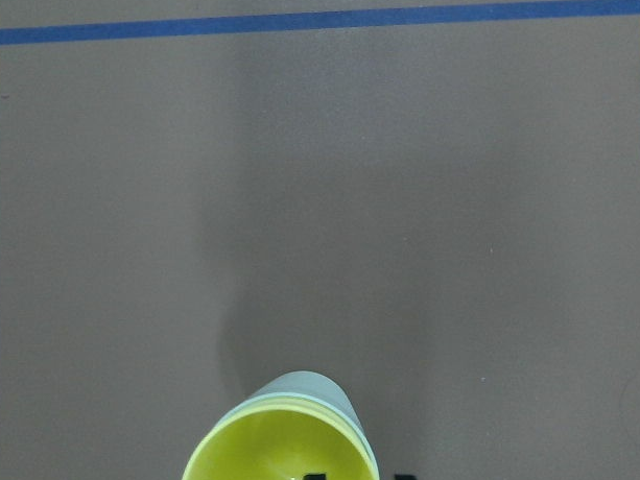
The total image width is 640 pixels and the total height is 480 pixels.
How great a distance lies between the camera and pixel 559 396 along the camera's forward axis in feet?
0.917

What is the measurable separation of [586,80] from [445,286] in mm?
148

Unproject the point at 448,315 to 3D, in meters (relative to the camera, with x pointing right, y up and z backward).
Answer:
(0.076, -0.045, -0.284)

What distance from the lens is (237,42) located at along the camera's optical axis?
0.296 meters

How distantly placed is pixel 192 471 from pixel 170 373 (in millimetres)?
114

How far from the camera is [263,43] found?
0.970ft

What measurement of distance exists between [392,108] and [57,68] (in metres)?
0.210

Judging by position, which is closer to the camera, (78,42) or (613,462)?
(613,462)

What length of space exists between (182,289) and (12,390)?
0.124 metres

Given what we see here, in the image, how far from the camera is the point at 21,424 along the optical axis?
0.967 feet

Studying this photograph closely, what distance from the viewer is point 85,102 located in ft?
0.983

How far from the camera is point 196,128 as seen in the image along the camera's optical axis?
0.970 ft

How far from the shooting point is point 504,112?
0.287 meters

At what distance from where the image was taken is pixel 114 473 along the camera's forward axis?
11.45 inches

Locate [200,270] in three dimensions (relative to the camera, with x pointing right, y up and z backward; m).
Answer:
(-0.072, -0.019, -0.293)

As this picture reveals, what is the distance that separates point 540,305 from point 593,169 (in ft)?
0.282

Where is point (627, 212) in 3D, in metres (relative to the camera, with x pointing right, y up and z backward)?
(0.180, 0.016, -0.282)

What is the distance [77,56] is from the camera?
30.1 cm

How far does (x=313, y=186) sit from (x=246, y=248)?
2.18 inches

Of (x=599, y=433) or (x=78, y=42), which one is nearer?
(x=599, y=433)
